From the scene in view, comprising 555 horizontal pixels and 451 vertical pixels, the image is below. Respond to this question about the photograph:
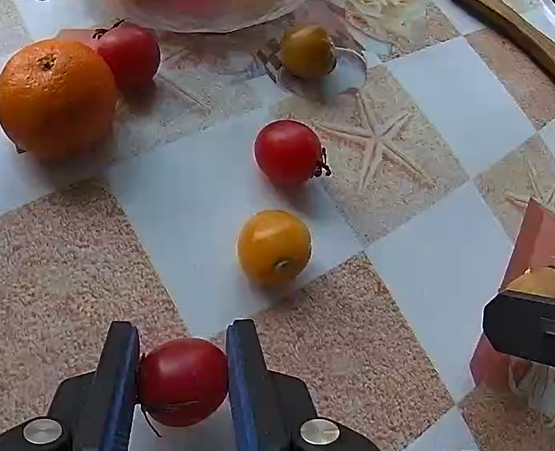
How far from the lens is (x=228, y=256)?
0.157 meters

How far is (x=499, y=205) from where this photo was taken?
0.201m

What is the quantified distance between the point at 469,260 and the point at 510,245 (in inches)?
1.01

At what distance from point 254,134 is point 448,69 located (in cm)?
11.3

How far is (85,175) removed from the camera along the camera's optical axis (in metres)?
0.153

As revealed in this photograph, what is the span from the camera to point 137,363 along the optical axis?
0.108m

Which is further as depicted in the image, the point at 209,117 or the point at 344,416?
the point at 209,117

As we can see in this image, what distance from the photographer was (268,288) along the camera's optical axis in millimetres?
157

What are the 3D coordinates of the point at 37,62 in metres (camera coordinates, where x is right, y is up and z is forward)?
(-0.069, 0.048, 0.129)

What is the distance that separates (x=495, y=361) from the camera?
171 millimetres

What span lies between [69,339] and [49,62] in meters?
0.081

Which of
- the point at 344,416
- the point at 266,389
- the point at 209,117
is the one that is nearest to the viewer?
the point at 266,389

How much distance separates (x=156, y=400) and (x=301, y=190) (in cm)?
9.1

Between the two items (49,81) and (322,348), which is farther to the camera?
(322,348)

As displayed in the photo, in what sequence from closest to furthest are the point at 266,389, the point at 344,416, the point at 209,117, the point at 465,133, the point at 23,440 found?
the point at 23,440, the point at 266,389, the point at 344,416, the point at 209,117, the point at 465,133

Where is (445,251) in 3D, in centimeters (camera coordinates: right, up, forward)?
(6.4, -1.0, 18.3)

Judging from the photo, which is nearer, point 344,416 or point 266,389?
point 266,389

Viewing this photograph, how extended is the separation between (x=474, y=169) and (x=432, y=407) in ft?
0.332

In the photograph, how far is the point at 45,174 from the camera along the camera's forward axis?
149 millimetres

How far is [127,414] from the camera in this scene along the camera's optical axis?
0.091 metres

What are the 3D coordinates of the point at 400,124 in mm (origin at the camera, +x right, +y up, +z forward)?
(52, 41, 201)

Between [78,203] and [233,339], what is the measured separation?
72 millimetres

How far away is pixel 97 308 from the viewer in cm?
13.8
